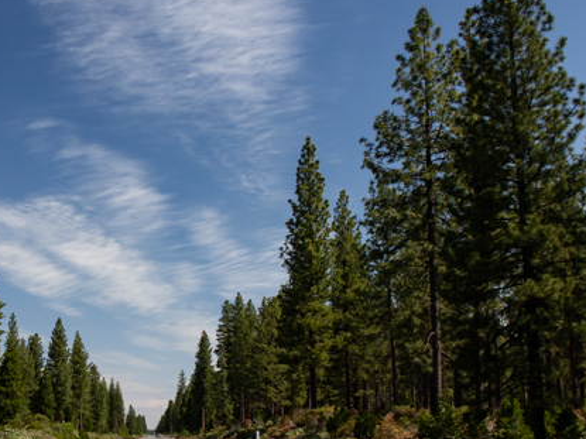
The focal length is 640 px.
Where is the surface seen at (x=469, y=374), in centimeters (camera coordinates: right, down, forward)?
(675, 623, 2768)

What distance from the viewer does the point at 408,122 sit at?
104 feet

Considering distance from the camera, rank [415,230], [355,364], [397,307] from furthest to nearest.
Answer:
[355,364] → [397,307] → [415,230]

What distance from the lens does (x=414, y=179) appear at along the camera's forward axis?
31272mm

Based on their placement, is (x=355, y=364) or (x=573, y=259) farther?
(x=355, y=364)

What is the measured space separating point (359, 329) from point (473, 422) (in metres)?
25.9

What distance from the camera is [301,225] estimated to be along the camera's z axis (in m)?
45.7

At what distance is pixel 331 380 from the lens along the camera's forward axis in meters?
69.0

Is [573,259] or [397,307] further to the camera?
[397,307]

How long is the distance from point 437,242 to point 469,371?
6.44 metres

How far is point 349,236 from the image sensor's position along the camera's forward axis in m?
50.0

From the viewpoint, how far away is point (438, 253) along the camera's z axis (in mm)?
30075

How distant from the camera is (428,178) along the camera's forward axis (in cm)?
3071

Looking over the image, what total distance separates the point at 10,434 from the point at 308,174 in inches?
1221

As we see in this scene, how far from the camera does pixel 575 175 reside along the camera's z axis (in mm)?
26697

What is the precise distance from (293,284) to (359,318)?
279 inches

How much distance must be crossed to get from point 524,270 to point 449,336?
467 inches

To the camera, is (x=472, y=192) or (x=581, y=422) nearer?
(x=472, y=192)

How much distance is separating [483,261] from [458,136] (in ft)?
25.0

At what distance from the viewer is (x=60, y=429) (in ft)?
217

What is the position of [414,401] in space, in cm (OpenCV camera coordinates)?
(1315, 2085, 7759)

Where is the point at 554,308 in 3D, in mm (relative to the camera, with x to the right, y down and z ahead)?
(8985, 3205, 25429)

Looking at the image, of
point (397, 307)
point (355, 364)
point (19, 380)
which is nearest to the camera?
point (397, 307)
